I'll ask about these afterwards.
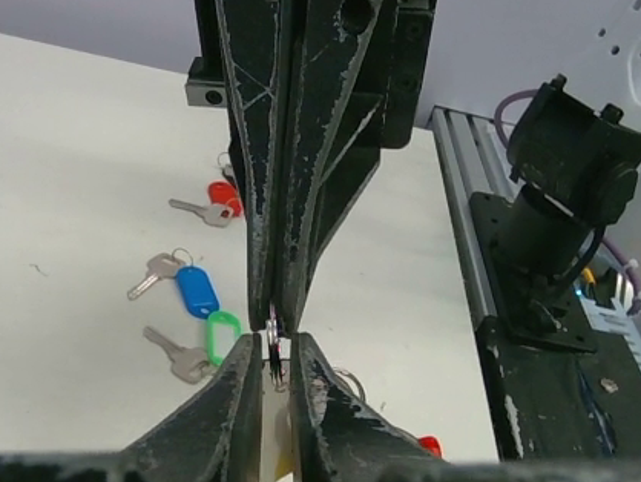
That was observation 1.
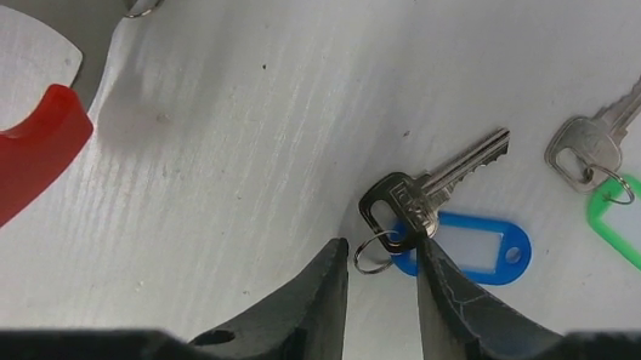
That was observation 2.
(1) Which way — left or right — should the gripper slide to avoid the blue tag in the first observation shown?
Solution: right
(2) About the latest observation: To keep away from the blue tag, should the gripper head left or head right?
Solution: left
